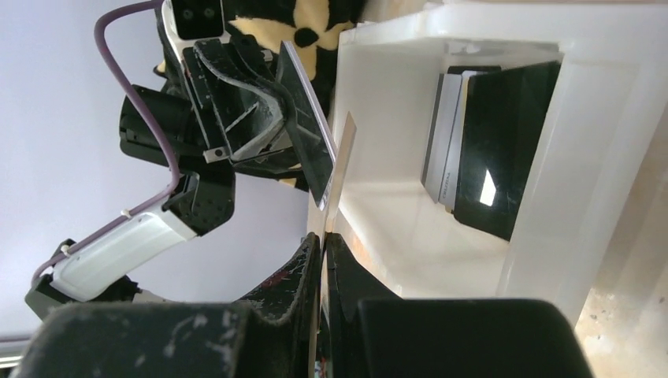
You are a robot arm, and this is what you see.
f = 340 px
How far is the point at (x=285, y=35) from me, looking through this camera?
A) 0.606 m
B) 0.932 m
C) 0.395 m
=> C
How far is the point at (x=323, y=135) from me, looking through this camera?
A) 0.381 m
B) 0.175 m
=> B
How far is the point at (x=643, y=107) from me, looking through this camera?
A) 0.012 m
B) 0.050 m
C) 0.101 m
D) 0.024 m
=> C
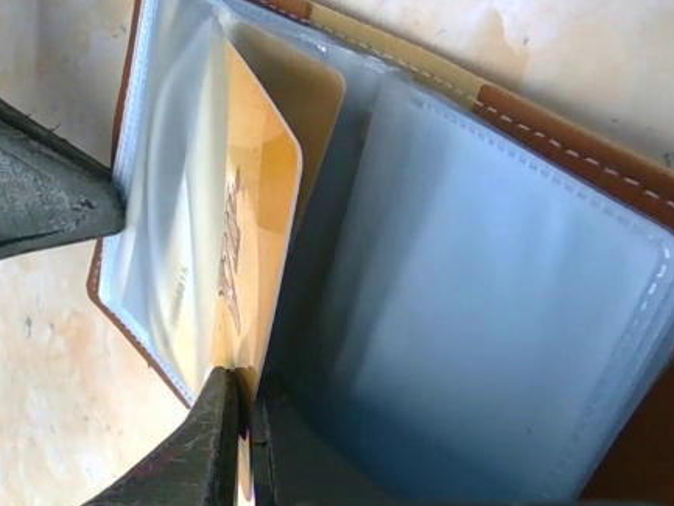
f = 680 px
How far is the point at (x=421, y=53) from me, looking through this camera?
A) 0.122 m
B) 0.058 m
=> A
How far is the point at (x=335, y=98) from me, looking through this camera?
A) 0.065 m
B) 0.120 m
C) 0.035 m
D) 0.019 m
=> B
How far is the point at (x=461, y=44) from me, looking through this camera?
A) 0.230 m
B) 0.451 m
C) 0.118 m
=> C
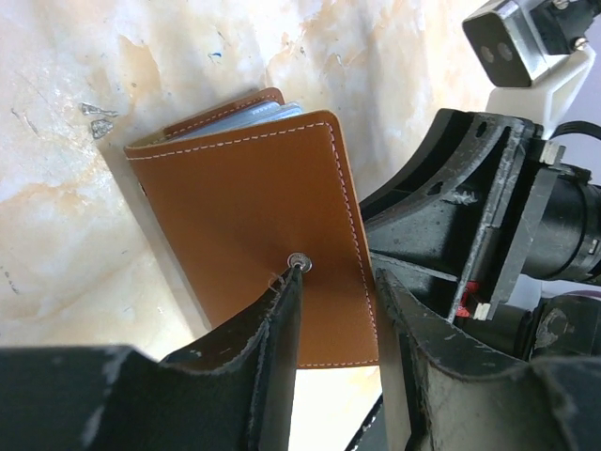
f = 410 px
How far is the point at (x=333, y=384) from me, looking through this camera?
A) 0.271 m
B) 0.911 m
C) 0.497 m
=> A
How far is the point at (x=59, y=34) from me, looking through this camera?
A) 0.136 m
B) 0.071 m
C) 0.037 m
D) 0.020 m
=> A
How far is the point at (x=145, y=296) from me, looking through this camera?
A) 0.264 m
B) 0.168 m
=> B
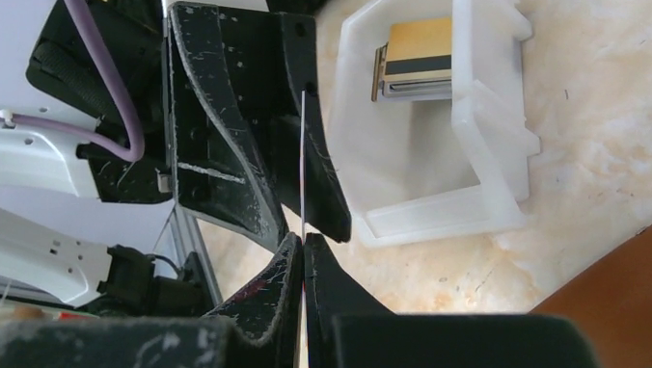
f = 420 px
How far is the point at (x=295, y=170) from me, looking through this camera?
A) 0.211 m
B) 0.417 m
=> A
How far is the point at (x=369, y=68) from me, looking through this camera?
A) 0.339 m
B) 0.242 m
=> A
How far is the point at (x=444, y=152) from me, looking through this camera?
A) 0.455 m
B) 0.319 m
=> B
